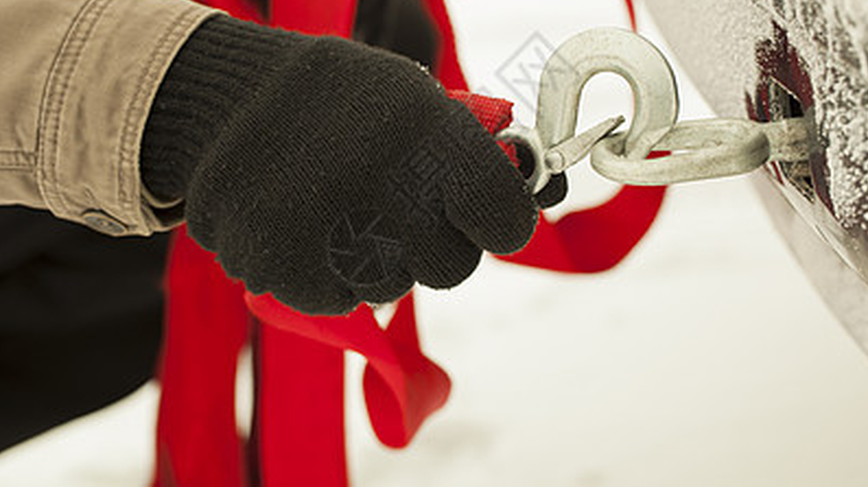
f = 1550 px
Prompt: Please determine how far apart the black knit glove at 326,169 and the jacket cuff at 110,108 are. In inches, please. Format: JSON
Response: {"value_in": 3.8}

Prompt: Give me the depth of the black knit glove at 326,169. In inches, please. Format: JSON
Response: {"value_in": 22.3}

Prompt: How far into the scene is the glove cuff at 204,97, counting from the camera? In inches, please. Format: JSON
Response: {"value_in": 23.4}

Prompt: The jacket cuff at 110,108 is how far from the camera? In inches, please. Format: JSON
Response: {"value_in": 23.6}

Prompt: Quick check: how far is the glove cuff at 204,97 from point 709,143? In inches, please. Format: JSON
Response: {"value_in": 7.6}

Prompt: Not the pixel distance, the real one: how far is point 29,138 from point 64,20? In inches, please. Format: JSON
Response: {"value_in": 1.9}

